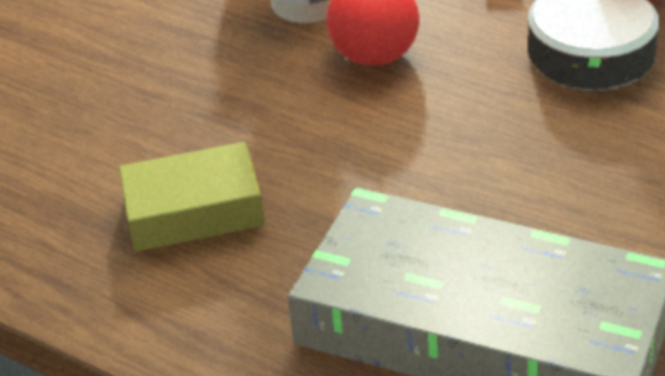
nearest to cam (the point at <157, 200>|the point at <536, 316>):
The point at <536, 316>.
nearest to cam (the point at <437, 10>|the point at <612, 328>):
The point at <612, 328>.
nearest to cam (the point at <382, 257>|the point at <400, 155>):
The point at <382, 257>.
distance between the point at <412, 252> and the box at pixel <487, 308>:
56 millimetres.
